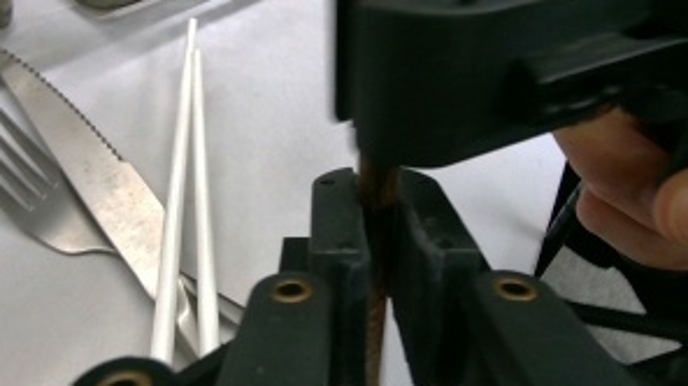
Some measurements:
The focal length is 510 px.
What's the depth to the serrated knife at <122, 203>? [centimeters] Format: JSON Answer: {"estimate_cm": 17.5}
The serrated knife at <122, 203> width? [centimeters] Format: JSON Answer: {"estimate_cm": 1.7}
